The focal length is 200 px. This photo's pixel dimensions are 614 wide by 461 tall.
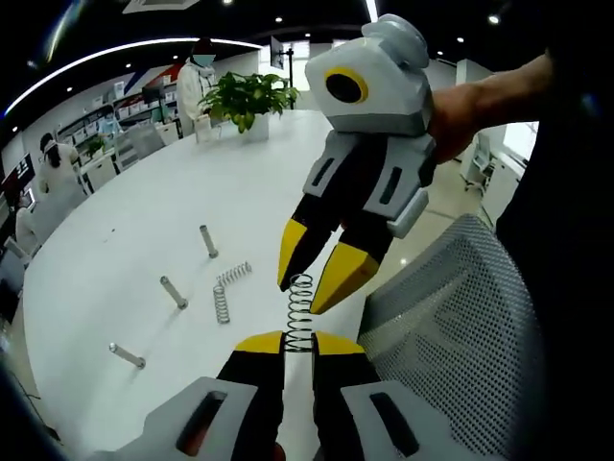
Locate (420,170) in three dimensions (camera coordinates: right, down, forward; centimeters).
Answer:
(7.0, -4.1, 10.0)

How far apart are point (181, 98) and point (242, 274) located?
1.52 m

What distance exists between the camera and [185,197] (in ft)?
1.48

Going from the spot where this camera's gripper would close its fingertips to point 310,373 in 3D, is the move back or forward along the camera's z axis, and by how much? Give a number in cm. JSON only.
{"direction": "forward", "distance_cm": 6.7}

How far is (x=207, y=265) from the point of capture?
0.29 metres

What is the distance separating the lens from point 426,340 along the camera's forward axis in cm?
17.2

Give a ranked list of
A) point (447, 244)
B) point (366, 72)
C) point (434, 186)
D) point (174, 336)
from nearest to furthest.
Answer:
point (366, 72), point (447, 244), point (174, 336), point (434, 186)

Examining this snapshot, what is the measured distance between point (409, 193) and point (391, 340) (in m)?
0.20

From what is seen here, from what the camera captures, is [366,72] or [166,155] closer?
[366,72]

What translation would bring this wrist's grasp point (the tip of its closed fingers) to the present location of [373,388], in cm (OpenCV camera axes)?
(2.1, -0.8, -6.3)

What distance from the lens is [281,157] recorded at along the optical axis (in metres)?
0.62

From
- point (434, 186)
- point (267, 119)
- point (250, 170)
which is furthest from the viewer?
point (434, 186)

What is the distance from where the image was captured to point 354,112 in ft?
0.37

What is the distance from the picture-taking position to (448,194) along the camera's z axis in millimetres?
2173

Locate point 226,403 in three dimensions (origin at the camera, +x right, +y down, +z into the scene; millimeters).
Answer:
(-23, 50, 44)

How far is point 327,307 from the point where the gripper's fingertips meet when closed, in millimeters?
21

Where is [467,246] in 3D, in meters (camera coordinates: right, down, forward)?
(0.142, 0.006, 0.132)

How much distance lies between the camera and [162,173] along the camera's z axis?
60.4cm

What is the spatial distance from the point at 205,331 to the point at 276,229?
20.8 cm

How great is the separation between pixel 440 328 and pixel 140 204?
701 millimetres

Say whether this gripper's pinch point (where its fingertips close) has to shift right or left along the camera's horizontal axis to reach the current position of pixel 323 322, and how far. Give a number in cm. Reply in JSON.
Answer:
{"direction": "right", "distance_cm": 2.3}

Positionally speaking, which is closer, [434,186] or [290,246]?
[290,246]

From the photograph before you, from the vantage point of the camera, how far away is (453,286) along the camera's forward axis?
0.15 metres

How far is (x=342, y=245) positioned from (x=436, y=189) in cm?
284.8

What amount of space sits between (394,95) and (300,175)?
449mm

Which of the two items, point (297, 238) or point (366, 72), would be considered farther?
point (297, 238)

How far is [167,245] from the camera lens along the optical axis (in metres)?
0.32
